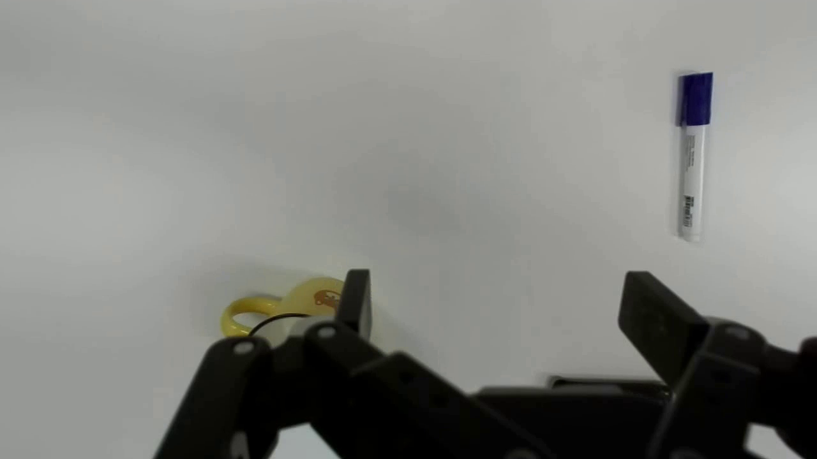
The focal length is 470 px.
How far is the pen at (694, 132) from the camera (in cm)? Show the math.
Actual size ~ 13.0 cm
Edge pixels: (687, 240), (698, 73)
Size in pixels = sqrt((698 - 687)**2 + (240 - 73)**2) = 167 px
Distance from the camera = focal length * actual size / size in pixels = 470 * 13.0 / 167 = 36.6 cm
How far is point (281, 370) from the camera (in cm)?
11.1
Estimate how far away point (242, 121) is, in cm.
38.9
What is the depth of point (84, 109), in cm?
39.5
